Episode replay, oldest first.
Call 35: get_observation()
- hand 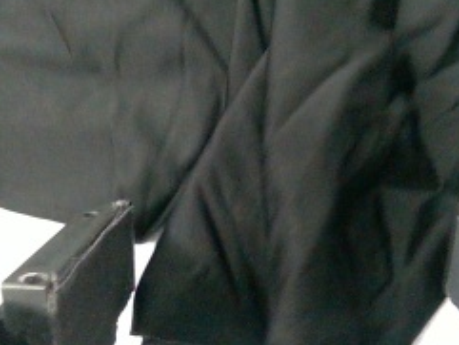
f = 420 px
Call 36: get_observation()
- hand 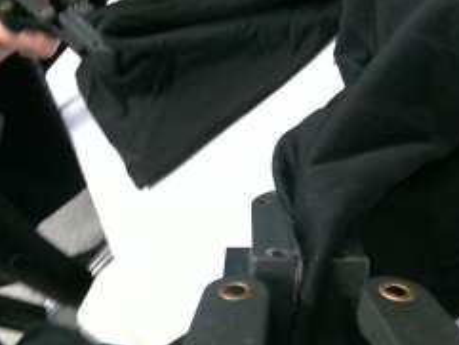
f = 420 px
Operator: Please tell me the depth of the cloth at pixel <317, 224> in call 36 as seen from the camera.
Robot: Roughly 8.8 centimetres.
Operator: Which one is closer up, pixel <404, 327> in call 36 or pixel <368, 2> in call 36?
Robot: Pixel <404, 327> in call 36 is nearer.
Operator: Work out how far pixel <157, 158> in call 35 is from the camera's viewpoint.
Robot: Depth: 15.7 centimetres.
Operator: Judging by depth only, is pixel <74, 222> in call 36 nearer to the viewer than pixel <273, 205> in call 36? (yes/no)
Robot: no
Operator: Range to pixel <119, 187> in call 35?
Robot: It's about 16.1 centimetres away.
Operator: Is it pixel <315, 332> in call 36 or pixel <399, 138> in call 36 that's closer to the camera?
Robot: Pixel <315, 332> in call 36.
